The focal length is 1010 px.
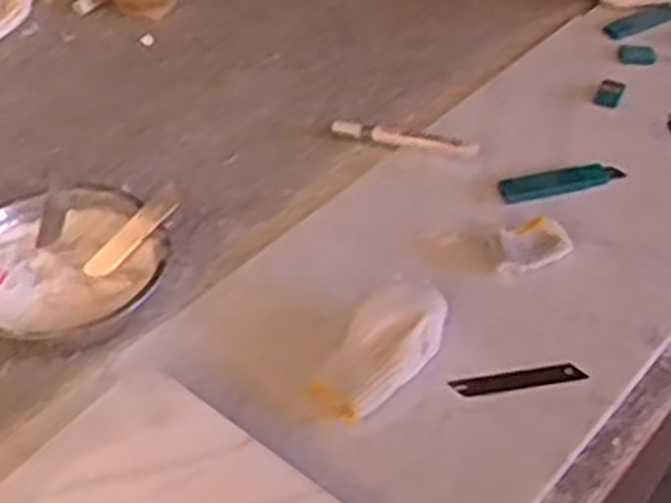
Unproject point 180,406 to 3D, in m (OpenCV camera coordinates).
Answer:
(-0.101, 0.102, 0.664)

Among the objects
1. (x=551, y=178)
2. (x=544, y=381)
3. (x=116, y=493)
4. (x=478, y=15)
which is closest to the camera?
(x=116, y=493)

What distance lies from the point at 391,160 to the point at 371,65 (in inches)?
6.92

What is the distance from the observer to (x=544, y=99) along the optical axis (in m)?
1.003

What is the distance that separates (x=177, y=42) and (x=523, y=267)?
1.573 feet

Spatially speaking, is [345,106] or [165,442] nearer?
[165,442]

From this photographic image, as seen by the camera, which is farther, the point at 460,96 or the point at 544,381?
the point at 460,96

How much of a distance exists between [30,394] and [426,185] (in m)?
0.380

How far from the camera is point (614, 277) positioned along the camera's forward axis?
2.663 ft

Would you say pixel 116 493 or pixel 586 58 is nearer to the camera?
pixel 116 493

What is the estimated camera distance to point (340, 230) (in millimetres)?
841

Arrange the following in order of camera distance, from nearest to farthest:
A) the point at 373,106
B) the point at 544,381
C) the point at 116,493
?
the point at 116,493
the point at 544,381
the point at 373,106

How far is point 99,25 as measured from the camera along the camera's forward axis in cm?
109.0

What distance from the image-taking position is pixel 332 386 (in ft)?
2.376

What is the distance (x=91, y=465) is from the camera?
0.631 m

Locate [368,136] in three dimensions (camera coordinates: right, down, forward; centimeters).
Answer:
(3.1, -10.7, 93.6)

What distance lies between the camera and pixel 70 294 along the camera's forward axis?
0.765 meters

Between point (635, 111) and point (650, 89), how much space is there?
36 mm

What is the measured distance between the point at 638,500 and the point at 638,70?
0.693 metres

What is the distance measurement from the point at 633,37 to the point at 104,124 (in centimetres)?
56.7

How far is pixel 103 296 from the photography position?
763 mm

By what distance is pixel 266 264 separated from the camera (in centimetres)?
81.8

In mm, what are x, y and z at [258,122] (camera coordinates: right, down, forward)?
(-75, -124, 978)
